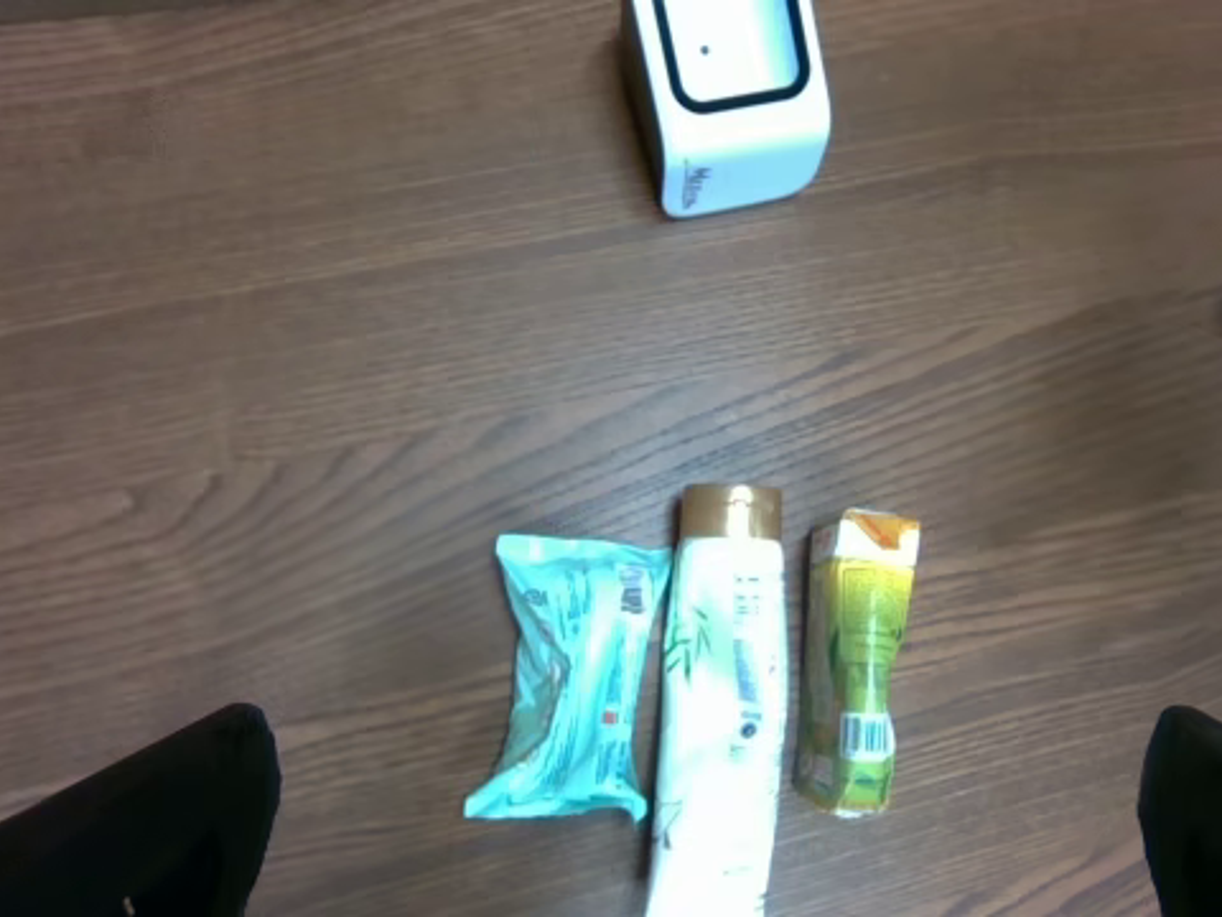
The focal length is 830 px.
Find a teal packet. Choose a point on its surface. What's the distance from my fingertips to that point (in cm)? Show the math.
Where the fingertips would meet: pixel (688, 754), depth ≈ 9.5 cm
Teal packet: pixel (581, 584), depth ≈ 38.4 cm
Ahead = object depth - fingertip depth = 38.4 - 9.5 = 28.9 cm
Right of the fingertips ≈ -5.3 cm
Down from the fingertips ≈ 2.3 cm
Total distance = sqrt(ahead^2 + right^2 + down^2) = sqrt(28.9^2 + (-5.3)^2 + 2.3^2) = 29.5 cm
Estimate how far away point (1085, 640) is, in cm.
44.4
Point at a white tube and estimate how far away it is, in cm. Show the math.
Location: (724, 689)
Edge pixels: (663, 699), (785, 707)
Span in pixels = sqrt((785 - 663)^2 + (707 - 699)^2) = 122 px
True span ≈ 5.5 cm
Depth = focal length * true span / span in pixels = 830 * 5.5 / 122 = 37.4 cm
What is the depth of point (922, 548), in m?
0.441
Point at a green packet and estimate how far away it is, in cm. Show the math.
Location: (864, 546)
Edge pixels: (836, 813), (868, 514)
Span in pixels = sqrt((868 - 836)^2 + (813 - 514)^2) = 301 px
True span ≈ 13.2 cm
Depth = focal length * true span / span in pixels = 830 * 13.2 / 301 = 36.4 cm
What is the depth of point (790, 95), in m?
0.408
